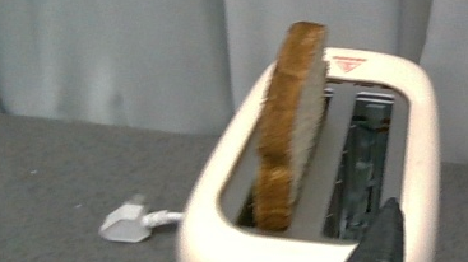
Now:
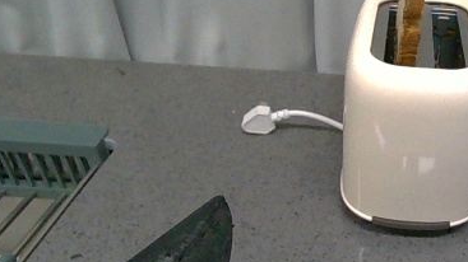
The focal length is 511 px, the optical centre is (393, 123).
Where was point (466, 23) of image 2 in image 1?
[402, 121]
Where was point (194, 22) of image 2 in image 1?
[77, 68]
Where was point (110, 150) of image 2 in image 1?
out of view
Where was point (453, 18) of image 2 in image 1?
[388, 108]
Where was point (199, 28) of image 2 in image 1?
[84, 76]
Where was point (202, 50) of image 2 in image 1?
[92, 102]
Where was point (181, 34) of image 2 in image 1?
[62, 83]
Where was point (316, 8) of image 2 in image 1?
[230, 60]
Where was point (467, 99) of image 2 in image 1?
out of view
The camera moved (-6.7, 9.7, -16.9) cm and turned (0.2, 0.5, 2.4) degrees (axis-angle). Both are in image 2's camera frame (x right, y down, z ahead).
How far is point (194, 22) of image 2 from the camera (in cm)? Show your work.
In image 1: (77, 68)
Lens distortion: small
Without the rotation = (77, 68) rotated by (-0.2, -0.5, -2.4) degrees = (69, 83)
Parallax in x = 69 − 194 = -125 px
Pixels from centre = 69 − 393 = -324 px
Depth = (focal length × move right − pixels from centre × move ahead) ÷ parallax = (511 × (-6.7) − (-324) × (-16.9)) ÷ (-125) = (-3423.7 − 5475.6) ÷ (-125) = -8899.3 ÷ (-125) = 71.2 cm
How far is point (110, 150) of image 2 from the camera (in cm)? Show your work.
In image 1: out of view, so can't triangulate
Depth ≈ 57.3 cm
